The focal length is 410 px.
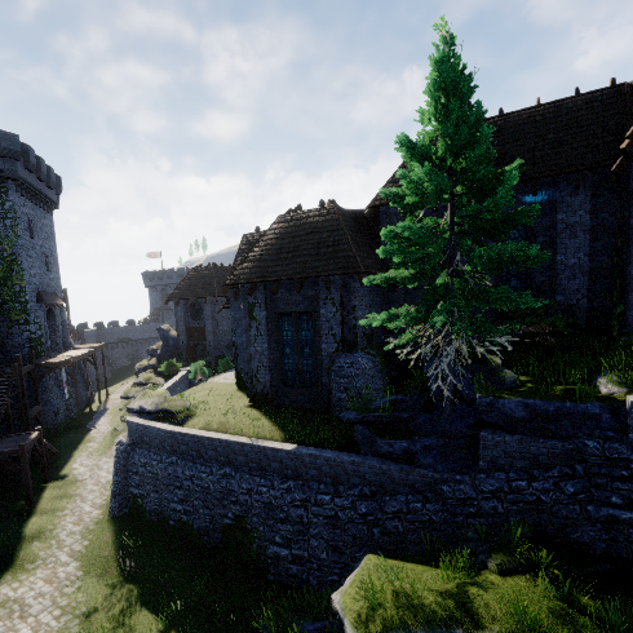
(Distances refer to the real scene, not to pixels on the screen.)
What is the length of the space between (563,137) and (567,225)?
3323 millimetres

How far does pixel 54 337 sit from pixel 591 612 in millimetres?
42334

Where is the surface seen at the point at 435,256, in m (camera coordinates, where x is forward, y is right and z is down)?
(11.19, 3.08, -1.51)

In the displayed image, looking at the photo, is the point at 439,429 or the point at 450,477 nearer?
the point at 450,477

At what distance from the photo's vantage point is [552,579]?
8.27 meters

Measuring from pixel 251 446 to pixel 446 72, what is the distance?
40.9 feet

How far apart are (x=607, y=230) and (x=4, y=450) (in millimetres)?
27270

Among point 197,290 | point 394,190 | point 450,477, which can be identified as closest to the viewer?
point 450,477

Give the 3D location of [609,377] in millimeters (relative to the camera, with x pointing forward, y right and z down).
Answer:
(10961, 7441, 1619)

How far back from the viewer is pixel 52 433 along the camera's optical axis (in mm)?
30471

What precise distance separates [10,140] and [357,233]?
1124 inches

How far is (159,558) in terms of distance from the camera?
47.9 feet

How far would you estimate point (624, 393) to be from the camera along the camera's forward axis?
10432mm

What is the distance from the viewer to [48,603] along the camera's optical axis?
12844 mm

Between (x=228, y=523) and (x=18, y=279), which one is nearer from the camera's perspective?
(x=228, y=523)

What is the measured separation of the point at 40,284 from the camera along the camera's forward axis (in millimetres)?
34776

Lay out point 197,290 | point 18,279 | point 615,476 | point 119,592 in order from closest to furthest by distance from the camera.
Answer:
point 615,476 < point 119,592 < point 18,279 < point 197,290

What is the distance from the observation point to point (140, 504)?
1667 centimetres

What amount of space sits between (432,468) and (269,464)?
5.59 m

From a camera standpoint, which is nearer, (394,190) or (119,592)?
(394,190)

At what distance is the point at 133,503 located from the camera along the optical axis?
16.9 meters

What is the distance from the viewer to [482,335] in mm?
12525

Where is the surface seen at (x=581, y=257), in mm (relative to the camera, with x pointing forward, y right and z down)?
(15960, 9602, -2051)
